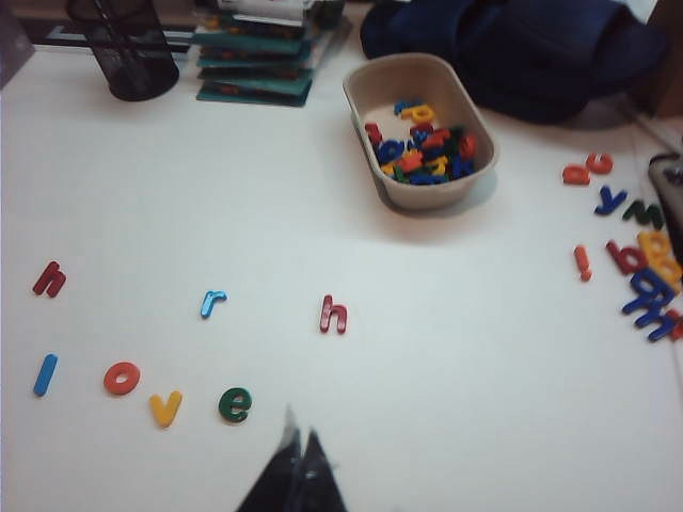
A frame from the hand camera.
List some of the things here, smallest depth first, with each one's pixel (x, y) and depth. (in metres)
- yellow letter v: [163, 414], 0.348 m
- red letter o: [122, 378], 0.369 m
- red letter h: [329, 308], 0.392 m
- red exclamation mark: [581, 256], 0.411 m
- red letter h: [51, 278], 0.424 m
- black mesh pen holder: [127, 40], 0.520 m
- beige plastic container: [370, 90], 0.521 m
- green packet stack: [239, 61], 0.558 m

